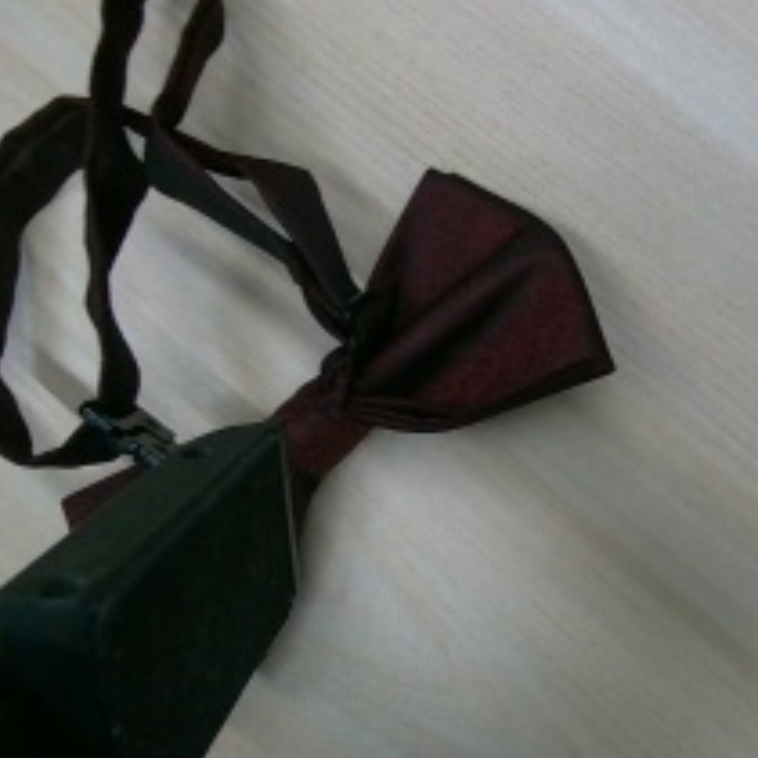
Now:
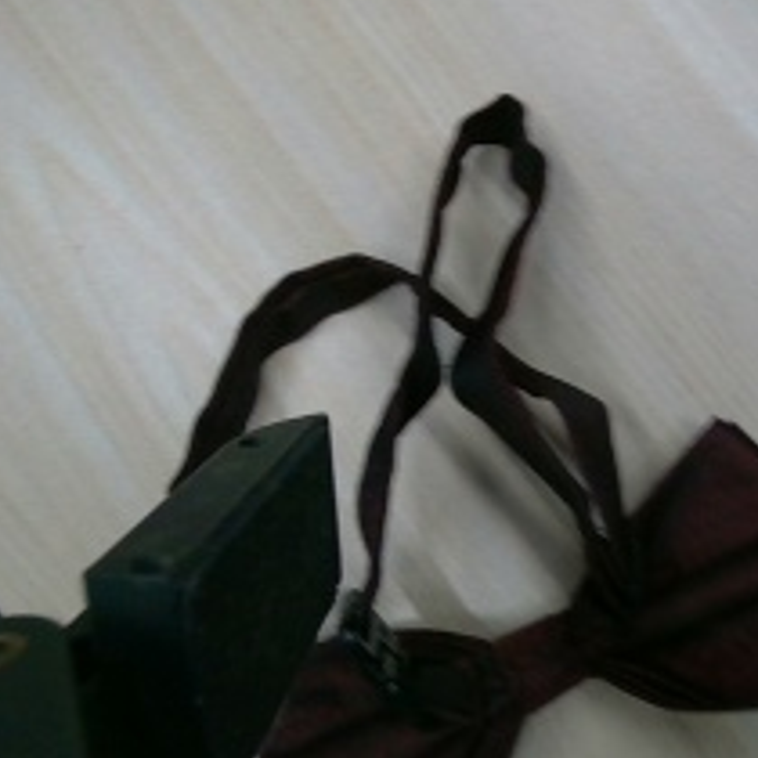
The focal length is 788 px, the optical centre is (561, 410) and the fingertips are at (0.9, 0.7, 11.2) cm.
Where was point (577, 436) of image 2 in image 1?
[278, 198]
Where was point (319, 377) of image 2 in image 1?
[72, 231]
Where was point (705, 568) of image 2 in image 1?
[435, 300]
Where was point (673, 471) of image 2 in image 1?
[398, 224]
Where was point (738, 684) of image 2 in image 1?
[481, 390]
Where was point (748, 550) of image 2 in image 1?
[470, 271]
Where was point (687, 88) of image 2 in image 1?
out of view
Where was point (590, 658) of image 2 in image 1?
[337, 401]
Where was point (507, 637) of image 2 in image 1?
[276, 412]
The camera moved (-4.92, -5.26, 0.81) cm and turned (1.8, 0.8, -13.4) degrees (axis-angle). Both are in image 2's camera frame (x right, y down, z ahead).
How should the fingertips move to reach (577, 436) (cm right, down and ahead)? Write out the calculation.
In image 1: (278, 198)
Lens distortion: small
Corrected for the turn = (278, 198) rotated by (-1.8, -0.8, 13.4) degrees = (322, 163)
Parallax in y = 163 - 436 = -273 px
Pixels from centre = 163 - 410 = -247 px
Depth = (focal length · move down - pixels from centre · move ahead) / parallax = (788 · (-5.26) - (-247) · 0.81) / (-273) = (-4144.88 - (-200.07)) / (-273) = -3944.81 / (-273) = 14.4 cm
Right of the camera = (x - centre x) · depth / focal length = (577 - 561) · 14.4 / 788 = 0.3 cm
Down from the camera = (y - centre y) · depth / focal length = (436 - 410) · 14.4 / 788 = 0.5 cm
Offset = (right, down, depth) - fingertips = (0.3, 0.5, 14.4) - (0.9, 0.7, 11.2) = (-0.6, -0.2, 3.2) cm
If I closed now, would that point be between the fingertips? no
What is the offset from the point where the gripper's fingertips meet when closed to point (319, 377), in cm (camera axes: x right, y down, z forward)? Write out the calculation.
In image 1: (72, 231)
Lens distortion: small
Corrected for the turn = (72, 231) rotated by (-1.8, -0.8, 13.4) degrees = (113, 146)
Parallax in y = 146 - 377 = -231 px
Pixels from centre = 146 - 410 = -264 px
Depth = (focal length · move down - pixels from centre · move ahead) / parallax = (788 · (-5.26) - (-264) · 0.81) / (-231) = (-4144.88 - (-213.84)) / (-231) = -3931.04 / (-231) = 17.0 cm
Right of the camera = (x - centre x) · depth / focal length = (319 - 561) · 17.0 / 788 = -5.2 cm
Down from the camera = (y - centre y) · depth / focal length = (377 - 410) · 17.0 / 788 = -0.7 cm
Offset = (right, down, depth) - fingertips = (-5.2, -0.7, 17.0) - (0.9, 0.7, 11.2) = (-6.1, -1.4, 5.8) cm
If I closed now, would that point be between the fingertips? no
